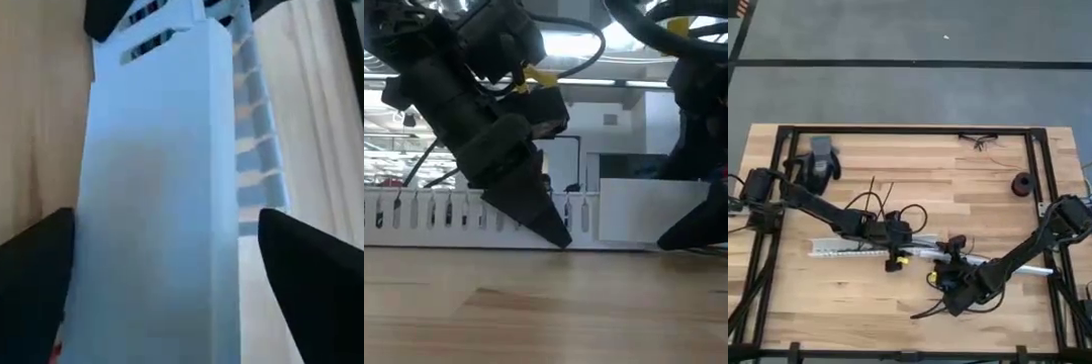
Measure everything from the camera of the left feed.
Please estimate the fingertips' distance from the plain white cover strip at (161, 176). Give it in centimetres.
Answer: Roughly 1.9 centimetres.
